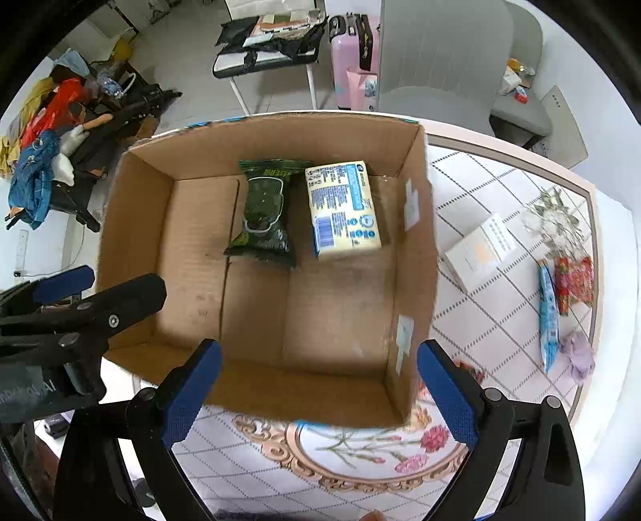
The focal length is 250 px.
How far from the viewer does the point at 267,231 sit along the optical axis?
0.240 m

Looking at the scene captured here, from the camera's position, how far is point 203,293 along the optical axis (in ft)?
0.932

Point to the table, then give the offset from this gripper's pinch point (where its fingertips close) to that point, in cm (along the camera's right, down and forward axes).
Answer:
(481, 321), offset (19.9, 2.4, 12.3)

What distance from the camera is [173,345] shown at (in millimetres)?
280

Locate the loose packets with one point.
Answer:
(561,292)

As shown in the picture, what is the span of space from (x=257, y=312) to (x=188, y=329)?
4.00 inches

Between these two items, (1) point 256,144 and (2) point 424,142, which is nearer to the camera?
(2) point 424,142

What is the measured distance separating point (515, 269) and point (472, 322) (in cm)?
9.7

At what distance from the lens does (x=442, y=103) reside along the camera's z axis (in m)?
0.549

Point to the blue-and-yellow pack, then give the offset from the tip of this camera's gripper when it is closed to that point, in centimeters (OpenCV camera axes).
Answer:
[345, 208], offset (2.4, -9.6, 9.4)

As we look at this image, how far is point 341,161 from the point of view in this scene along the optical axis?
9.81 inches

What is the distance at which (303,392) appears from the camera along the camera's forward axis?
21.0 centimetres

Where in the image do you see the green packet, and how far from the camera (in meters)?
(265, 212), 0.237 meters

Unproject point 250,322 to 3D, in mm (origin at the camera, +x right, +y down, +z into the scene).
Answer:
(-78, 58, 275)

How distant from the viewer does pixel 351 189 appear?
22.4cm

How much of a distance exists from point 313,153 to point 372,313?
0.181 meters

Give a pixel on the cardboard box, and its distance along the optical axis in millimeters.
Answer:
(132, 224), 244 millimeters

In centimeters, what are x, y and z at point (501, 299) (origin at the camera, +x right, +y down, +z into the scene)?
(23.3, 3.5, 25.0)

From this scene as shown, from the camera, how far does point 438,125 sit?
10.67 inches

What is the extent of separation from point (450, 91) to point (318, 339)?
31.23 inches

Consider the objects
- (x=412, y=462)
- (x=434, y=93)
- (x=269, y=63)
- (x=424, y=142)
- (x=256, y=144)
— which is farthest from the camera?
(x=269, y=63)

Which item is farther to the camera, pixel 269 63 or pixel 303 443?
pixel 269 63
